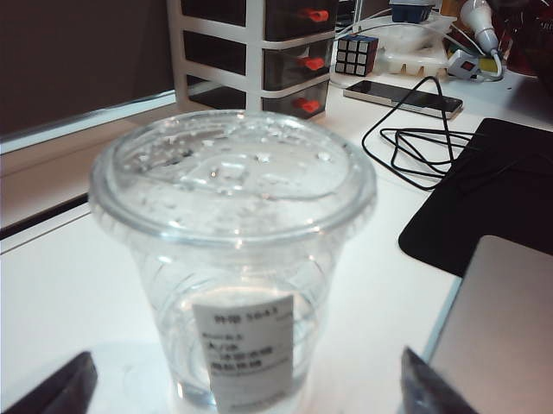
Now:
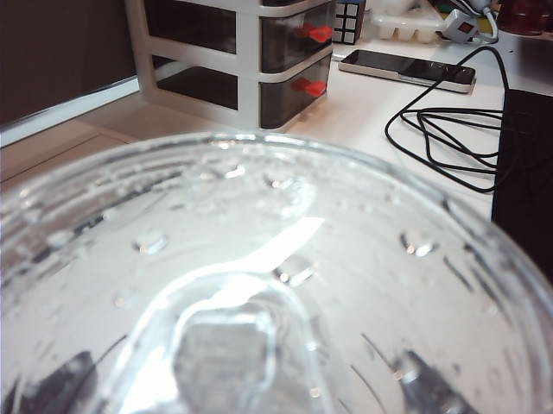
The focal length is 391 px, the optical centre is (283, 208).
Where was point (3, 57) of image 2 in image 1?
[79, 68]
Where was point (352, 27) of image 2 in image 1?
[363, 61]
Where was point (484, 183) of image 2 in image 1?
[429, 183]
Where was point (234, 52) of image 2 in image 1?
[244, 74]
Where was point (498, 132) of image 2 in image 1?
[460, 149]
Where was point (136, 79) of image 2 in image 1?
[174, 93]
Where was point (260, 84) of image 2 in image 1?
[262, 98]
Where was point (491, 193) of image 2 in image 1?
[431, 191]
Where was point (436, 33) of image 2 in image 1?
[442, 69]
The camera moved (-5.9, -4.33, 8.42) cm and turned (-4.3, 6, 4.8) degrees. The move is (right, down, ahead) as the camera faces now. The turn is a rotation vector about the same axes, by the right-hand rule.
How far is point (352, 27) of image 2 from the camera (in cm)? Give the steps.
Same point in image 1: (363, 61)
Lens distortion: small
With the camera's turn undone = (363, 61) rotated by (4.3, -6, -4.8) degrees = (309, 24)
Parallax in x = 309 − 352 = -43 px
Pixels from centre = 309 − 283 = 26 px
Depth = (focal length × move right − pixels from centre × move ahead) / parallax = (391 × (-5.9) − 26 × 8.42) / (-43) = (-2306.9 − 218.92) / (-43) = -2525.82 / (-43) = 58.7 cm
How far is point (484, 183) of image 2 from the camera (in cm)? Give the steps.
Same point in image 1: (429, 183)
Lens distortion: small
With the camera's turn undone = (429, 183) rotated by (4.3, -6, -4.8) degrees = (381, 144)
Parallax in x = 381 − 484 = -103 px
Pixels from centre = 381 − 283 = 98 px
Depth = (focal length × move right − pixels from centre × move ahead) / parallax = (391 × (-5.9) − 98 × 8.42) / (-103) = (-2306.9 − 825.16) / (-103) = -3132.06 / (-103) = 30.4 cm
